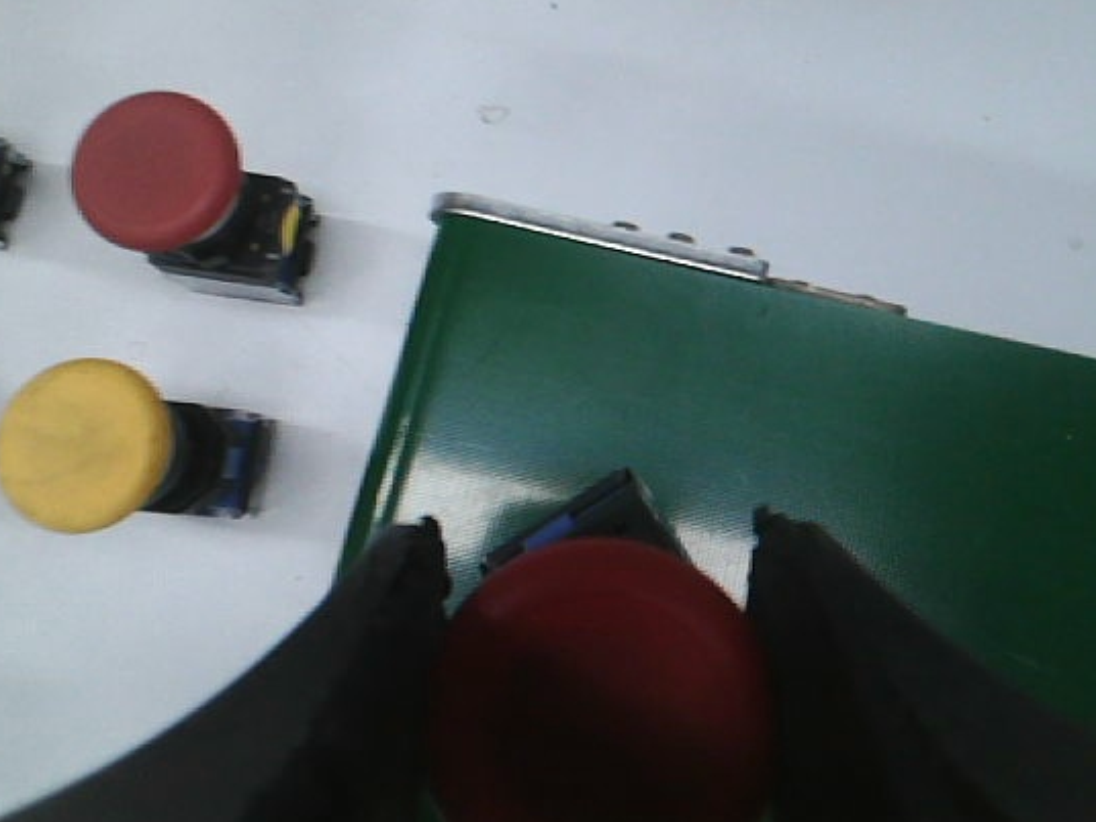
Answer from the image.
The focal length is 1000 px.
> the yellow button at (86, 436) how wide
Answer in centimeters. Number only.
3.7
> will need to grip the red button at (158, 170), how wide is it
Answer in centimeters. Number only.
3.7
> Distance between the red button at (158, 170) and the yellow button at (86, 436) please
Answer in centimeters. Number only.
6.2
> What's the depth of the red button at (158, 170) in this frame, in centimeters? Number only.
23.1
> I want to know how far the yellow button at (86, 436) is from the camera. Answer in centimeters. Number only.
22.0
